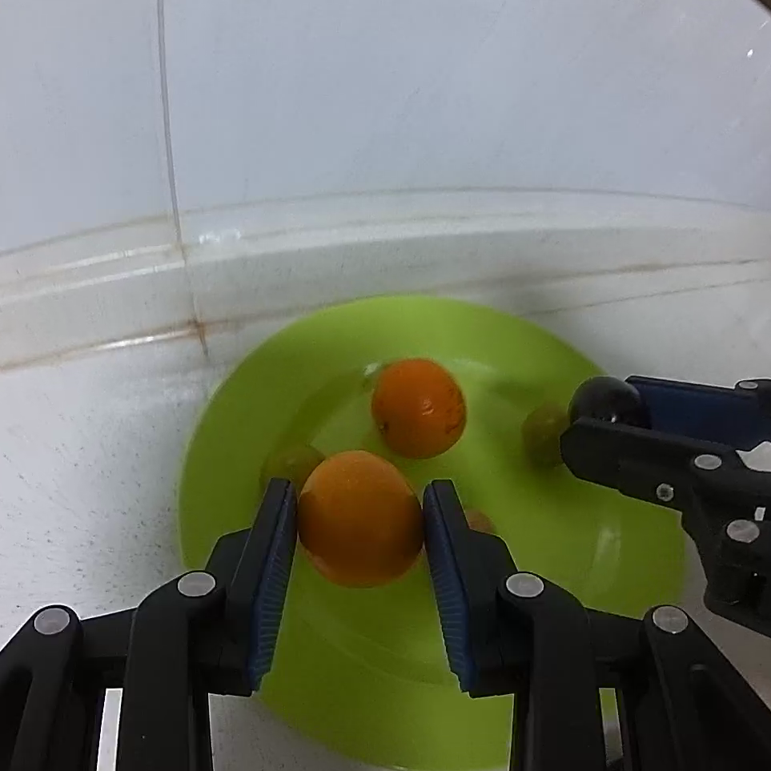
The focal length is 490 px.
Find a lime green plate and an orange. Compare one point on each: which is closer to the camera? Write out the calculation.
Lime green plate: pixel (363, 679), depth ≈ 14.4 cm
Orange: pixel (358, 509), depth ≈ 10.8 cm
Comparison: 10.8 < 14.4
Closer: orange
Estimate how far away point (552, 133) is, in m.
0.244
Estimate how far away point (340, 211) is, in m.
0.244
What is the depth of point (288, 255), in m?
0.239
